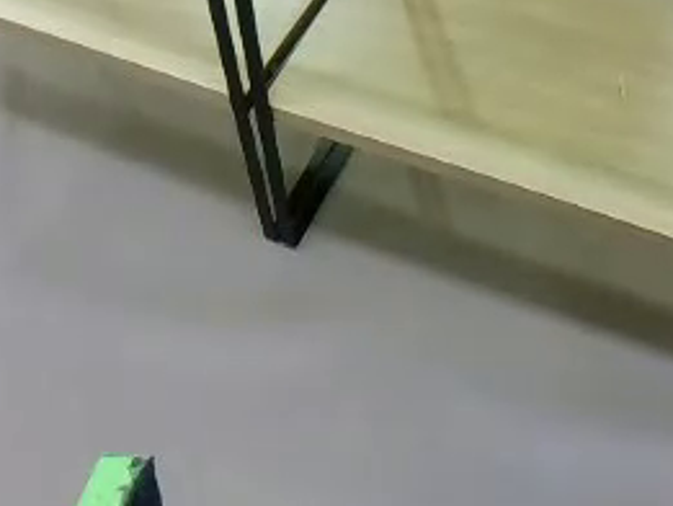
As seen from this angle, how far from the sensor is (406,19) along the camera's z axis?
0.579 m

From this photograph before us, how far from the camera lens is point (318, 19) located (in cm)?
58.7

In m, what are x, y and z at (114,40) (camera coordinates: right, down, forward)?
(-0.147, -0.138, 0.590)

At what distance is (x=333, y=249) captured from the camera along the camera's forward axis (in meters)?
0.682

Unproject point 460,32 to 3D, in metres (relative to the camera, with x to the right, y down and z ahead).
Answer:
(0.077, -0.138, 0.570)

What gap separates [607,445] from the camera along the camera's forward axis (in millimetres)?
590

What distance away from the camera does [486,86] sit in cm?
54.5

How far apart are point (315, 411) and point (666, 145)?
0.285 metres

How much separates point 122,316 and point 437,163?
0.274 metres

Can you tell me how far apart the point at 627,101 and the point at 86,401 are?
413mm

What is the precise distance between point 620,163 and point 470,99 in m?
0.096

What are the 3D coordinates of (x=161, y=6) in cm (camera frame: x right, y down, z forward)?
(-11.9, -16.3, 60.2)

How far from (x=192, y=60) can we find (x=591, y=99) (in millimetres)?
247

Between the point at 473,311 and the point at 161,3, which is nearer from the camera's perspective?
the point at 161,3

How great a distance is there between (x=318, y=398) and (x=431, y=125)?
0.206 meters

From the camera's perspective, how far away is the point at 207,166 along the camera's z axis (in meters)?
0.728

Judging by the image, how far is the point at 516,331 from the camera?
63.7cm

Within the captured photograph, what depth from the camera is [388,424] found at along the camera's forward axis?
61.2cm

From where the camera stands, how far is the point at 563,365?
2.038 feet

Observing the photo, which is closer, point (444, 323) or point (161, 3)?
point (161, 3)
